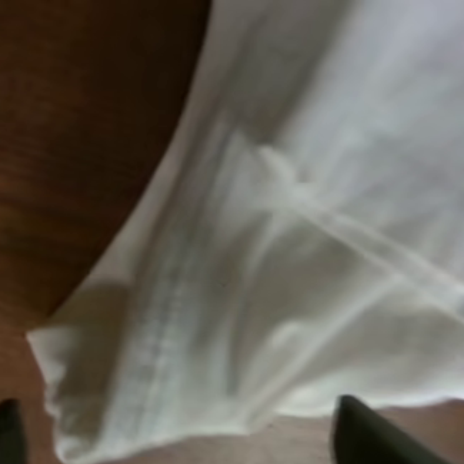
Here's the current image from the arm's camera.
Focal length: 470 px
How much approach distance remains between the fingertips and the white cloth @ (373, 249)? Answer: 5.3 centimeters
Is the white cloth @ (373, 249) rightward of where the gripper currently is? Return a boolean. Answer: true
